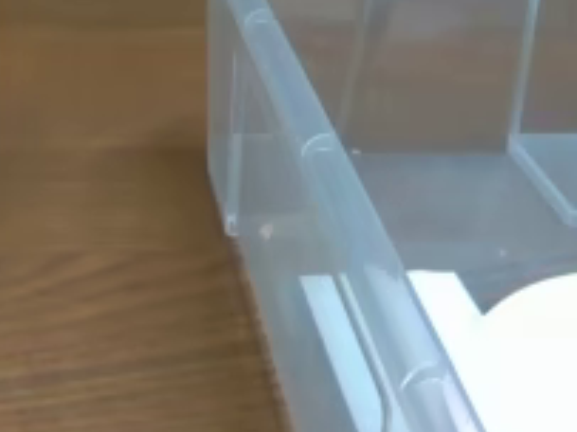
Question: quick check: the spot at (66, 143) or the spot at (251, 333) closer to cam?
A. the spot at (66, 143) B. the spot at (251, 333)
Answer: B. the spot at (251, 333)

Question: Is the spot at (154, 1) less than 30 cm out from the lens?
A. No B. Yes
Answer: A. No

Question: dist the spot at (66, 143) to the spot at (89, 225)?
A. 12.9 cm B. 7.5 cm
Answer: B. 7.5 cm

